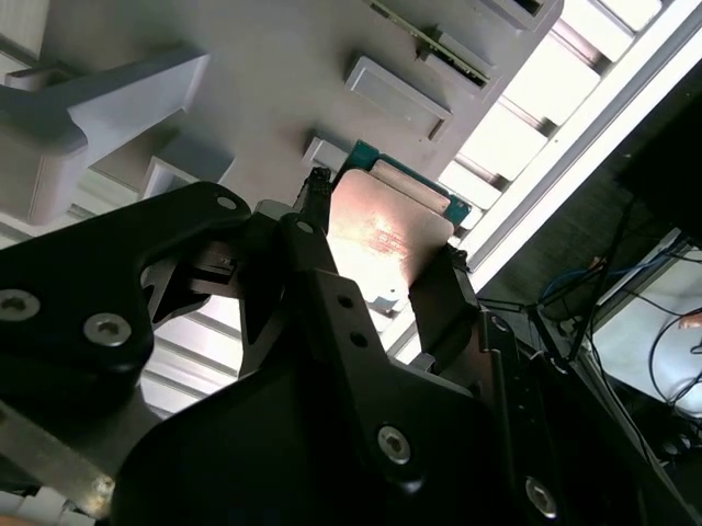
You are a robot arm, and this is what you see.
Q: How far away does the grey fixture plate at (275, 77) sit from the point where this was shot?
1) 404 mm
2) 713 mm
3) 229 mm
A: 3
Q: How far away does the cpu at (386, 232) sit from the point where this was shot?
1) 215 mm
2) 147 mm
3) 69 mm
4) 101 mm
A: 2
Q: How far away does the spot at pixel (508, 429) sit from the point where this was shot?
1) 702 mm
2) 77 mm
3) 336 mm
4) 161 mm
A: 2
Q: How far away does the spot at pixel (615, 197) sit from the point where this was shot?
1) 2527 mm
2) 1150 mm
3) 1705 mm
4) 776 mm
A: 2
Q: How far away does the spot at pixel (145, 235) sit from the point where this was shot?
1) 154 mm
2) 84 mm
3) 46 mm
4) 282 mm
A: 2
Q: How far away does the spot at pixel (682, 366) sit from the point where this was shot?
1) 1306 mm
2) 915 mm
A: 1
